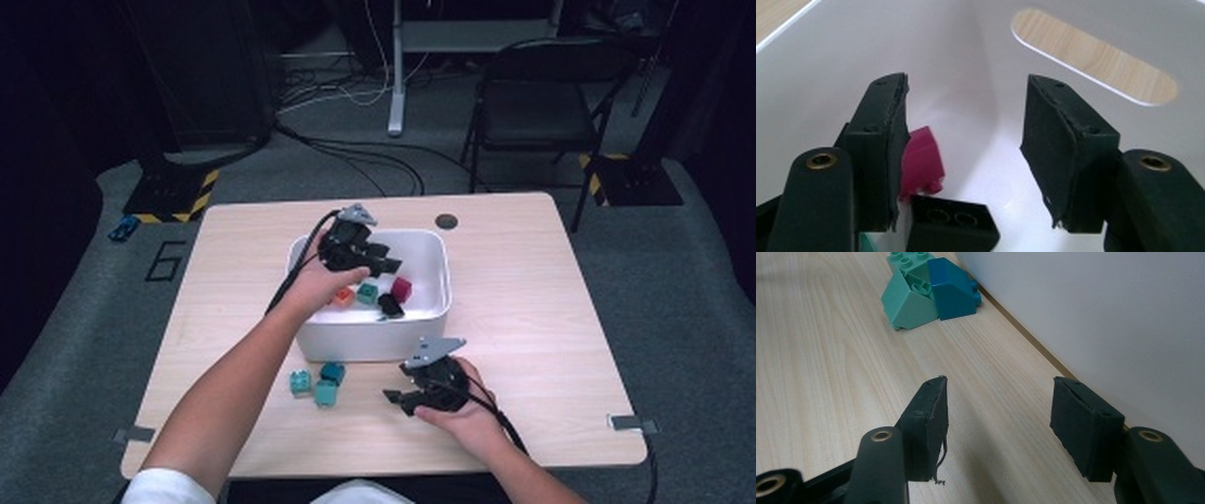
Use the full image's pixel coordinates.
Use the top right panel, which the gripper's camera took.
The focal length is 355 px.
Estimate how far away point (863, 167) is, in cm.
7.5
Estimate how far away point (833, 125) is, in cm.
16.5
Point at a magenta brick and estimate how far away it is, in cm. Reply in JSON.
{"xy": [921, 164], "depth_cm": 21.1}
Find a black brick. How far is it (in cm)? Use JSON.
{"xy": [952, 228], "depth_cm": 18.8}
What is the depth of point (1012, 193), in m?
0.23
